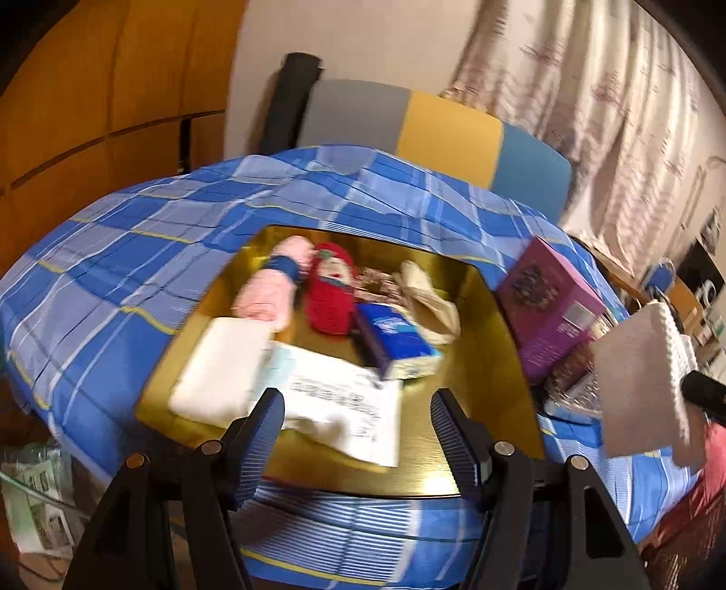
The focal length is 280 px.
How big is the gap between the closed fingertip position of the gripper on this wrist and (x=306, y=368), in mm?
76

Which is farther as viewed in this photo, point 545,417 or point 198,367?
point 545,417

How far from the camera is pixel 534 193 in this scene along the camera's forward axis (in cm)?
87.9

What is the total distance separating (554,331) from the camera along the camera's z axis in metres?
0.205

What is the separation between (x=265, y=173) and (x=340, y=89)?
0.550m

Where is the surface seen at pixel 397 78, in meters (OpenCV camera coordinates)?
(0.178, -1.032, 0.870)

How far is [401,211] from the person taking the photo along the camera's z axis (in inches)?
24.07

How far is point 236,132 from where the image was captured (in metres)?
1.116

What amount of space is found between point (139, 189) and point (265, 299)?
633 millimetres

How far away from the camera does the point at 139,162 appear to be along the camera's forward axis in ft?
2.101

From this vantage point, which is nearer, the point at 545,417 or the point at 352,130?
the point at 545,417

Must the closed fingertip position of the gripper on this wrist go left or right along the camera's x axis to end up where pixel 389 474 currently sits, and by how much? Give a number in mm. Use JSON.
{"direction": "right", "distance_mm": 24}

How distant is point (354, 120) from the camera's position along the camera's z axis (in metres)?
0.852

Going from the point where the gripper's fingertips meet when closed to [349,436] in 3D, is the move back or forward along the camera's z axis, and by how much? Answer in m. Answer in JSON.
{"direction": "forward", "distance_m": 0.042}

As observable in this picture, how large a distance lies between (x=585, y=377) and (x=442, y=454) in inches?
6.22

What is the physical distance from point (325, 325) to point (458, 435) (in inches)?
7.54

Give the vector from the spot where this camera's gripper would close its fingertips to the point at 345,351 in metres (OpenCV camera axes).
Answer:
(-0.009, -0.003, 0.125)

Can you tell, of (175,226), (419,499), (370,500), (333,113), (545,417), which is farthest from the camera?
(333,113)

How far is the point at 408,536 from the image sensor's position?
0.477 feet

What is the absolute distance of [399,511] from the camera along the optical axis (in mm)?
158

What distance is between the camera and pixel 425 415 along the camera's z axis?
0.720 ft

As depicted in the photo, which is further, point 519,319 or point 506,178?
point 506,178

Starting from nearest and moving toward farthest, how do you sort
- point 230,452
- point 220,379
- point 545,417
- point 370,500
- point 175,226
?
point 230,452 < point 370,500 < point 220,379 < point 545,417 < point 175,226

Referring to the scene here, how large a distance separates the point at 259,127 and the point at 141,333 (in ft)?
4.370

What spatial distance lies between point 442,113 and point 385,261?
87.8cm

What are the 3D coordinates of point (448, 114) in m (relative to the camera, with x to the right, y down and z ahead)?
(0.344, -0.758, 0.800)

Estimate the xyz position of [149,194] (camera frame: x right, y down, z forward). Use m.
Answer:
(-0.489, -0.290, 0.479)
